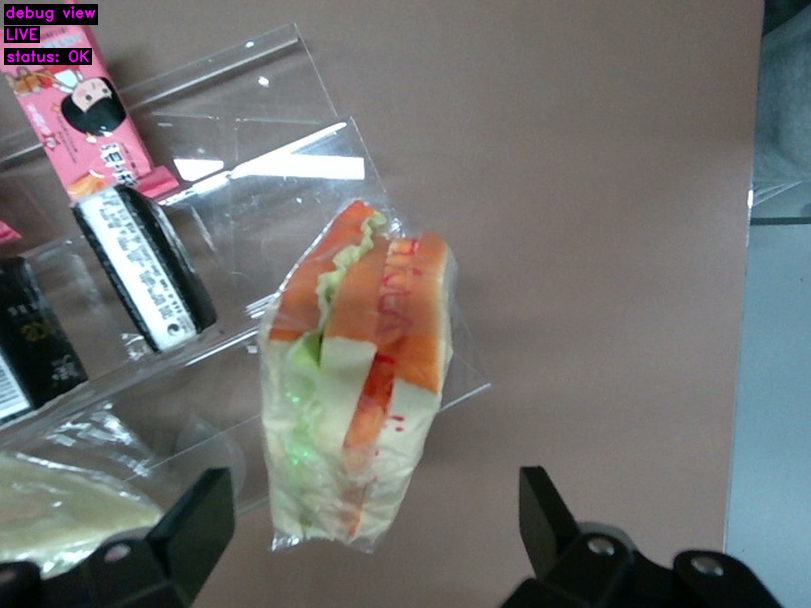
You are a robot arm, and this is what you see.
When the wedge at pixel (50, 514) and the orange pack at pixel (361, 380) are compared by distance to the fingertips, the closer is the orange pack.
